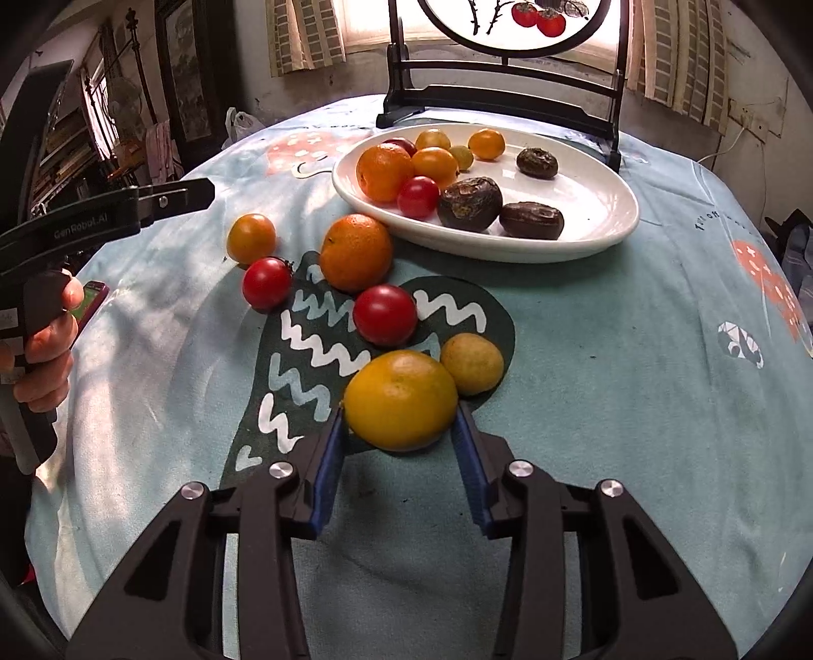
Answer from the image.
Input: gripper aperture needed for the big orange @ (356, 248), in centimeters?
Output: Something like 4.0 cm.
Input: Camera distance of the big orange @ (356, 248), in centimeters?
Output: Looks like 15.9 cm.
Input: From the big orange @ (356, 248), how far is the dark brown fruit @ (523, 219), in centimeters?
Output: I get 10.4 cm.
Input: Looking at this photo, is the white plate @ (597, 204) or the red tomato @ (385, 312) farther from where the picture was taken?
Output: The white plate is the farther one.
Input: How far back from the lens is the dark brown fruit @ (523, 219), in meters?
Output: 0.176 m.
